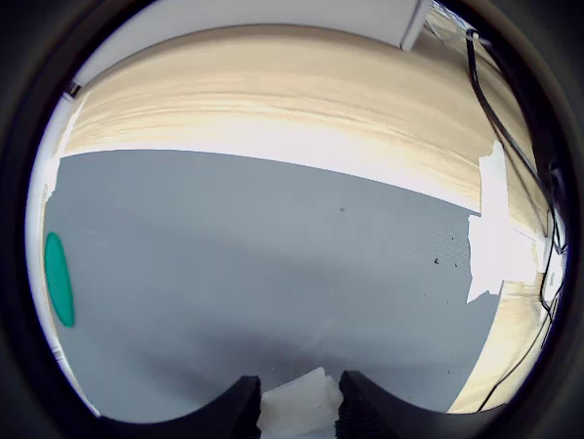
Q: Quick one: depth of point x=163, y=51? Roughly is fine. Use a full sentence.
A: The distance from the camera to point x=163, y=51 is 13 cm.
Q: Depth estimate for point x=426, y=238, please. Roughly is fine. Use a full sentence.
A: Measured from the camera, point x=426, y=238 is 11 cm away.
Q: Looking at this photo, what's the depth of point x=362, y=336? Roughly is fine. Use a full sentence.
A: Point x=362, y=336 appears at a camera distance of 10 cm.
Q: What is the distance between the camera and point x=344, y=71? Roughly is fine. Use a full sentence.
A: The range from the camera to point x=344, y=71 is 12 cm.
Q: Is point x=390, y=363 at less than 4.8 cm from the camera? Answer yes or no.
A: No
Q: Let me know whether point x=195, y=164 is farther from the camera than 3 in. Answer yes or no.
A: Yes
